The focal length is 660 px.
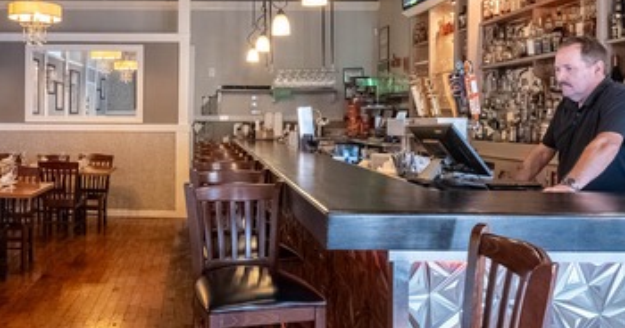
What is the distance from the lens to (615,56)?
4454 millimetres

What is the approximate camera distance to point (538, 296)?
1473 millimetres

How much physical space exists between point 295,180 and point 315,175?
29cm

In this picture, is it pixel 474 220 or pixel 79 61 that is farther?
pixel 79 61

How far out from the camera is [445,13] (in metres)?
7.09

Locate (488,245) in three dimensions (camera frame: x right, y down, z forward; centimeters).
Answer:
(42, 19, 174)

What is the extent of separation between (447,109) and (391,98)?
2.07 meters

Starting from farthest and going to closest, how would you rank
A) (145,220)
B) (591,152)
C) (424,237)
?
1. (145,220)
2. (591,152)
3. (424,237)

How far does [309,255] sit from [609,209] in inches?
72.8

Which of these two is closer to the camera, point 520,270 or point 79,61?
point 520,270

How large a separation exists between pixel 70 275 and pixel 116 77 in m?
4.16

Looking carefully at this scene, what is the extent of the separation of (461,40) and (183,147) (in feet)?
13.6

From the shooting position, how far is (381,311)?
2.40m

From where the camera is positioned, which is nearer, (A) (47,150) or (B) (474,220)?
(B) (474,220)

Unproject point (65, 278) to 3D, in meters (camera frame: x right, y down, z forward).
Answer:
(-2.15, 1.00, 5.56)

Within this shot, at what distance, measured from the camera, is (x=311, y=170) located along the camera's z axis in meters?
3.48

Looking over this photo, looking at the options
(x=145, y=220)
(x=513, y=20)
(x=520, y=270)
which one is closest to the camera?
(x=520, y=270)

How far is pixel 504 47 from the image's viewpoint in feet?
19.1

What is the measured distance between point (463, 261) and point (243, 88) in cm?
768

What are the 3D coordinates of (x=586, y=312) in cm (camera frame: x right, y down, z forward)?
(87, 48, 240)

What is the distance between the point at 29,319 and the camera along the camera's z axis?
4425 mm

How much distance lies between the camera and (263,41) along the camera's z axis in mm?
7781

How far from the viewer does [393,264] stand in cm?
224
